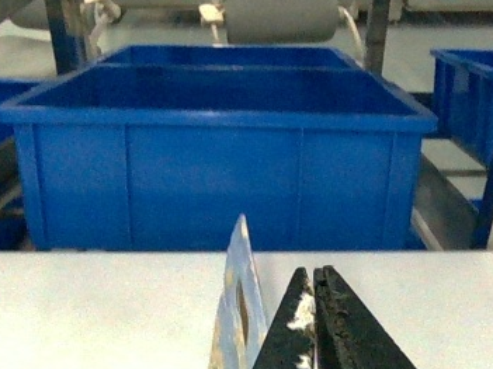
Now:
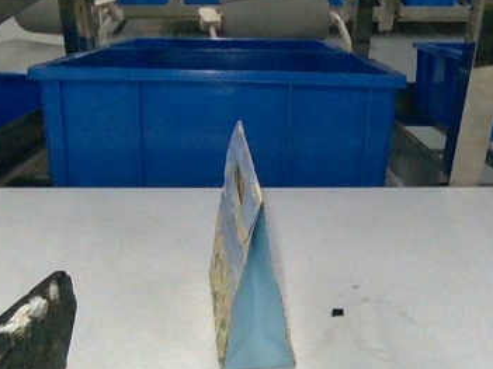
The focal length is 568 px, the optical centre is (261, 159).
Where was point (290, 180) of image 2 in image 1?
[300, 238]
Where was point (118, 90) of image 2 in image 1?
[102, 134]
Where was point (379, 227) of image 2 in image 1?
[409, 309]
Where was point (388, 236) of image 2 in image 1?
[420, 322]
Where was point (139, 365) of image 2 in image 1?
out of view
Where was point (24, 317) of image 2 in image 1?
on the gripper
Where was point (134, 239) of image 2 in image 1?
[117, 326]
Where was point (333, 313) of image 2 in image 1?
out of view
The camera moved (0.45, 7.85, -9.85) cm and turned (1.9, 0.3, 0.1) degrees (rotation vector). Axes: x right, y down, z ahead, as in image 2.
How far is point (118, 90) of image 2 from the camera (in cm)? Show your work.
In image 1: (102, 134)
Lens distortion: small
Corrected for the turn = (102, 134) rotated by (-1.9, -0.3, -0.1) degrees = (99, 153)
Shift in y = 153 - 90 = 63 px
Pixels from centre = 153 - 159 = -6 px
Depth = (focal length · move down - pixels from centre · move ahead) / shift = (568 · 7.85 - (-6) · (-9.85)) / 63 = (4458.8 - 59.1) / 63 = 4399.7 / 63 = 69.8 cm
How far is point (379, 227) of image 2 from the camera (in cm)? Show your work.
In image 1: (409, 309)
Lens distortion: small
Corrected for the turn = (409, 309) rotated by (-1.9, -0.3, -0.1) degrees = (407, 329)
Shift in y = 329 - 227 = 102 px
Pixels from centre = 329 - 159 = 170 px
Depth = (focal length · move down - pixels from centre · move ahead) / shift = (568 · 7.85 - 170 · (-9.85)) / 102 = (4458.8 - (-1674.5)) / 102 = 6133.3 / 102 = 60.1 cm
